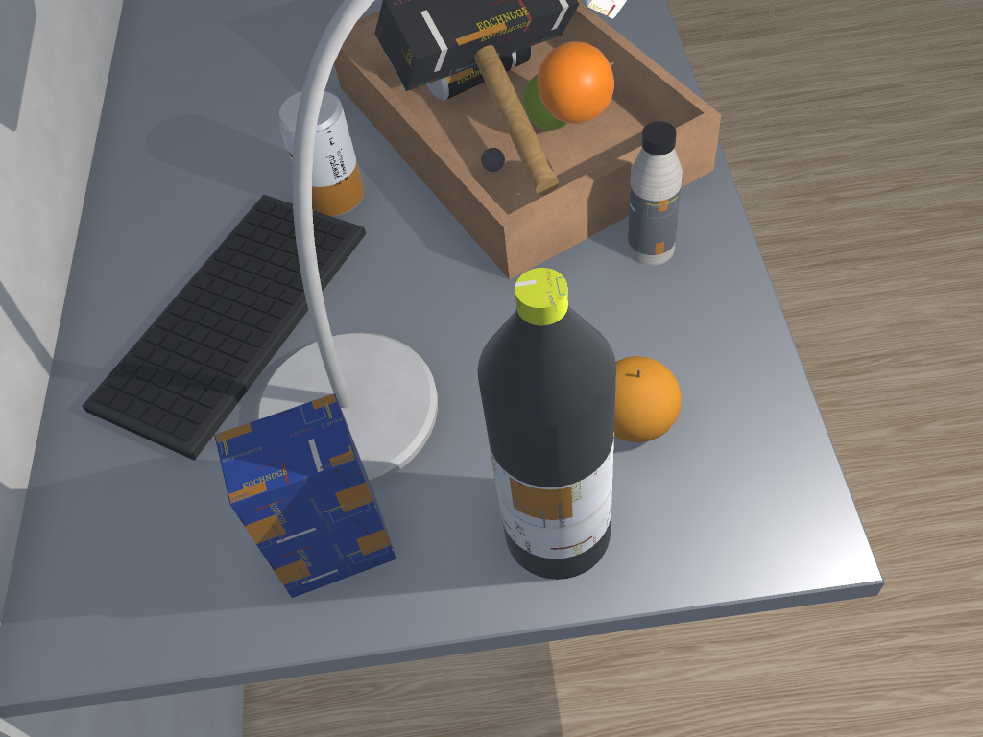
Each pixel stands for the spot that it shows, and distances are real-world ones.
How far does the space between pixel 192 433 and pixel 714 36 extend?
175.3 centimetres

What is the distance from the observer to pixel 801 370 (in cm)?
86.7

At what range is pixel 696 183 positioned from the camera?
3.331ft

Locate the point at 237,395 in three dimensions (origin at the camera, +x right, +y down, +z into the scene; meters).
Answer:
(-0.237, 0.025, 0.893)

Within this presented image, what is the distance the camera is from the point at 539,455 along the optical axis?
613 mm

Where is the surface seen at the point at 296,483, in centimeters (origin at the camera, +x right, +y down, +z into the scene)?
(-13.4, 7.8, 65.6)

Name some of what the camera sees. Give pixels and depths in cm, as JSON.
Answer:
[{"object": "bottle", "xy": [655, 196], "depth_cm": 87.8}, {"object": "can", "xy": [329, 155], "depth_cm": 96.4}]

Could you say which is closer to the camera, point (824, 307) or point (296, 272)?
point (296, 272)

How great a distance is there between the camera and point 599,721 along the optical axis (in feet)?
4.41

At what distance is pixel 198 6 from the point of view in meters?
1.29

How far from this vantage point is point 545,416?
58.0cm

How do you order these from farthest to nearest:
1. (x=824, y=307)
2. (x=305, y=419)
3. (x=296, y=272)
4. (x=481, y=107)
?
(x=824, y=307), (x=481, y=107), (x=296, y=272), (x=305, y=419)

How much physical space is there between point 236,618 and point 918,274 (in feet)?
4.72

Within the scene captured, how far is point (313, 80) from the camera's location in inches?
23.42

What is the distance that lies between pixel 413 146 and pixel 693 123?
292 mm

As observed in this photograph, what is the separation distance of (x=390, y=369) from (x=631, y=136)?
1.310 feet

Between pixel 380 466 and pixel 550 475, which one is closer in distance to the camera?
pixel 550 475

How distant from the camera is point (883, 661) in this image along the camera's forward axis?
4.454 feet
